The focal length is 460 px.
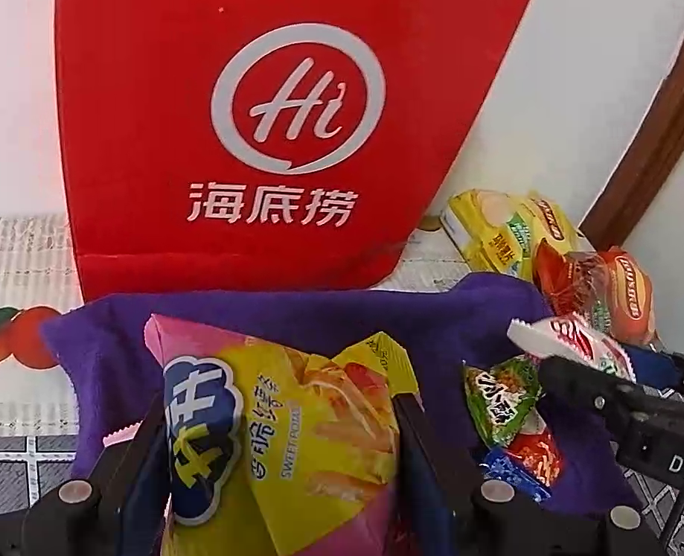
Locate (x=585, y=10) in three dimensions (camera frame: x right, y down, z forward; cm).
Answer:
(25.7, -26.8, 35.9)

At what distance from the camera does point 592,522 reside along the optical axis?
70 mm

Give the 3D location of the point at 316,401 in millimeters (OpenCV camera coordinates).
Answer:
(-5, 26, 94)

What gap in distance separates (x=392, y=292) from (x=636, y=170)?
50.9 cm

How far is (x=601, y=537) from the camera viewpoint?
64 millimetres

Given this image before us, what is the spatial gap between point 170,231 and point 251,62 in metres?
0.108

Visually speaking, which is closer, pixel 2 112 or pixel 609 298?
pixel 2 112

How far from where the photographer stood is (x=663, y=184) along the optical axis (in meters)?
0.558

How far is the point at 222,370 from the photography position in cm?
9.3

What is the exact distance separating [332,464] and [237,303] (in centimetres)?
18.9

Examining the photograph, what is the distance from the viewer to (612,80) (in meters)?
0.449

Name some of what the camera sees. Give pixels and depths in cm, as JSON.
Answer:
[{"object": "yellow chip bag", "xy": [293, 462], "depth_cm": 8.4}]

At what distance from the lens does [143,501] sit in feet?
0.239

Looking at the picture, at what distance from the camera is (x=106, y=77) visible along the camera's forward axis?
161mm

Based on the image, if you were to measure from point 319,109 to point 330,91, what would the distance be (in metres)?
0.010

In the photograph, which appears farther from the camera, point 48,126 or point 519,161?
point 519,161

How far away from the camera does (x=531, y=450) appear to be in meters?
0.266
